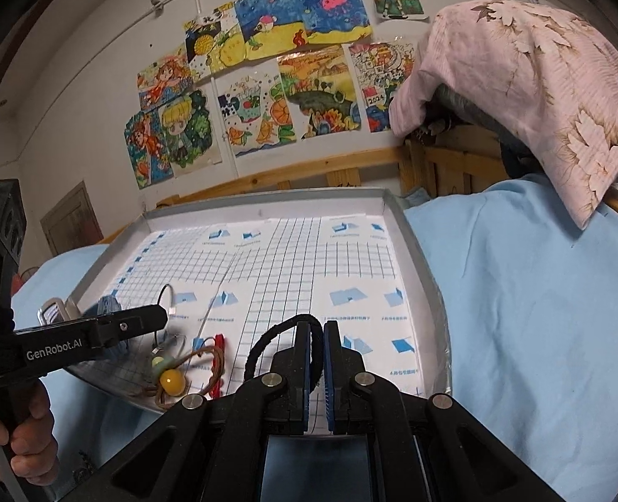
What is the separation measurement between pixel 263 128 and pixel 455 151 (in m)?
0.695

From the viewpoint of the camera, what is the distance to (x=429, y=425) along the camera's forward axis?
57 mm

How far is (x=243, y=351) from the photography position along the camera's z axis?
161 mm

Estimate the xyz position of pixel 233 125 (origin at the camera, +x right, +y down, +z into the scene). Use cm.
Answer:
(-30.0, -50.5, 90.7)

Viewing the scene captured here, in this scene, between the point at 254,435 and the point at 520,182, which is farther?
the point at 520,182

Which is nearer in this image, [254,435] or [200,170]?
[254,435]

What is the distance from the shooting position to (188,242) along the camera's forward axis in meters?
0.286

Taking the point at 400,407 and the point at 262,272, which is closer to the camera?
the point at 400,407

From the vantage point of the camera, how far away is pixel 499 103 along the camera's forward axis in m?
0.222

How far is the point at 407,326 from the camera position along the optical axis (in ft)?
0.529

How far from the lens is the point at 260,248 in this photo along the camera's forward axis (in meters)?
0.260

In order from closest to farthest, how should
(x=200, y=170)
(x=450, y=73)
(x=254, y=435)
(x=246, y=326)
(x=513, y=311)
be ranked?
(x=254, y=435) < (x=513, y=311) < (x=246, y=326) < (x=450, y=73) < (x=200, y=170)

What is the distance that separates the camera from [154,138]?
3.076 feet

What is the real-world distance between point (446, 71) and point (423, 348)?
1.401 ft

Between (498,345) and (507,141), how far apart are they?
1.112 ft

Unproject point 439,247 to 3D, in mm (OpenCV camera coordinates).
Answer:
(111, -4, 199)

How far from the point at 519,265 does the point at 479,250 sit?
0.038 metres

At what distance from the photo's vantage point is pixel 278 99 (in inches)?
33.53

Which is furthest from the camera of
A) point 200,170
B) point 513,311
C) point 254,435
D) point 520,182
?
point 200,170

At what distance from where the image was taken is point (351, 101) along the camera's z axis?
2.733 ft

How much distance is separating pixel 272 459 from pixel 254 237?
219 millimetres

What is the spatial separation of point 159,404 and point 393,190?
0.983 m

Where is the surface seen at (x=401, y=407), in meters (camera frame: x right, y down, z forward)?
(0.027, 0.045, 0.060)
